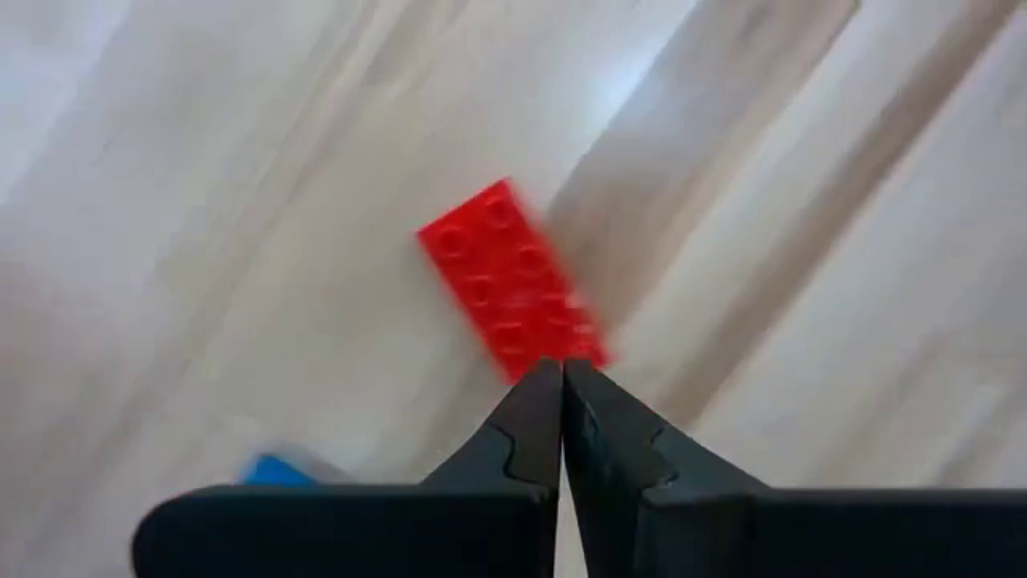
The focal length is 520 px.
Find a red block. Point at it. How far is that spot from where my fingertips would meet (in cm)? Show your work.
Where the fingertips would meet: pixel (565, 384), depth ≈ 11.0 cm
Red block: pixel (512, 289), depth ≈ 16.1 cm
Ahead = object depth − fingertip depth = 16.1 − 11.0 = 5.1 cm
Right of the fingertips ≈ -1.2 cm
Down from the fingertips ≈ -2.0 cm
Total distance = √(ahead² + right² + down²) = √(5.1² + (-1.2)² + (-2.0)²) = 5.6 cm
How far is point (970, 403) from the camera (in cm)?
19.6
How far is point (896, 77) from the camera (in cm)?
17.7
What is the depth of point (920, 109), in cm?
17.9
